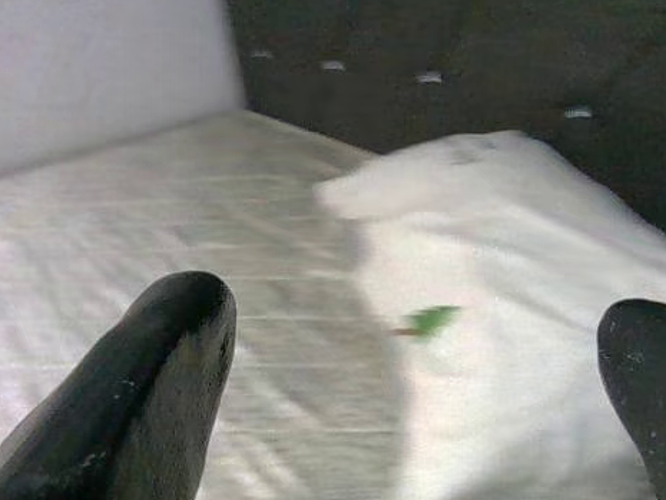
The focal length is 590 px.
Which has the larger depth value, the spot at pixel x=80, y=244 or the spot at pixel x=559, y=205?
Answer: The spot at pixel x=80, y=244
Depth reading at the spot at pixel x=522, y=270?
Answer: 0.492 metres
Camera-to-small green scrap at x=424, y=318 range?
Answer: 0.505 metres
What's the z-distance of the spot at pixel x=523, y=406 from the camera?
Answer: 0.412 metres
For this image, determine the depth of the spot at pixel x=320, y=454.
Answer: 0.534 metres
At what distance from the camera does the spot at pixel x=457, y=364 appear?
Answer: 0.454 metres
